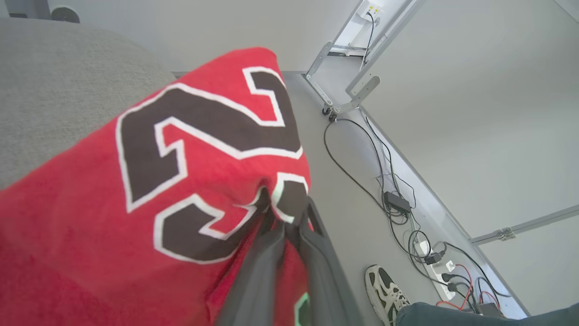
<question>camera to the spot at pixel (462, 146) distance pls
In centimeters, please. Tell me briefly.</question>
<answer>The spot at pixel (462, 146) sits about 88.5 cm away.</answer>
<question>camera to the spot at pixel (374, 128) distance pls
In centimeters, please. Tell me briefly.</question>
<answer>The spot at pixel (374, 128) sits about 119.3 cm away.</answer>
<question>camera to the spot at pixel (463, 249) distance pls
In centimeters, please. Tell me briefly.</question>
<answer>The spot at pixel (463, 249) sits about 96.6 cm away.</answer>
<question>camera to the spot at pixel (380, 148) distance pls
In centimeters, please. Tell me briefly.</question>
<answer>The spot at pixel (380, 148) sits about 111.0 cm away.</answer>
